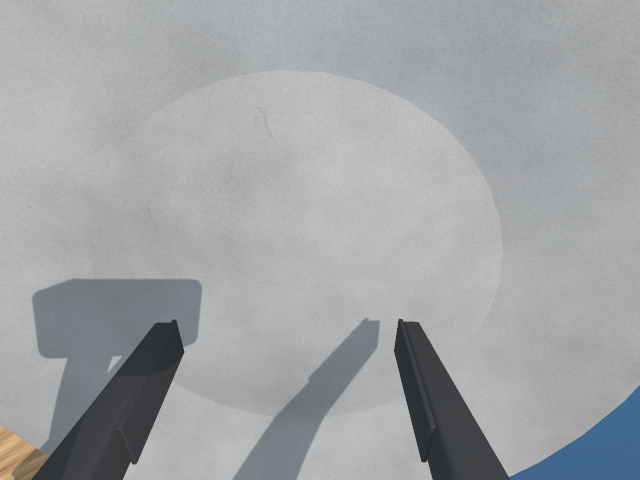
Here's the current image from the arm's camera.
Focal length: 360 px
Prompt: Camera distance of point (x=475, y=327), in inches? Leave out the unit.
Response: 5.6

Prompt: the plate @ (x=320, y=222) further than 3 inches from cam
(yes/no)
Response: Yes.

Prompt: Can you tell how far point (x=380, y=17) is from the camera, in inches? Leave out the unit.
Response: 3.4

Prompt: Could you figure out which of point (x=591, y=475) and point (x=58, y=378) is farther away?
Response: point (x=591, y=475)

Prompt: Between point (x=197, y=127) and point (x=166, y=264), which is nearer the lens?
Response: point (x=197, y=127)

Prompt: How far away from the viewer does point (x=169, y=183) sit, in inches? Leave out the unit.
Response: 4.4

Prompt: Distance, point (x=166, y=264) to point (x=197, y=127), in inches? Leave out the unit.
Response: 2.0

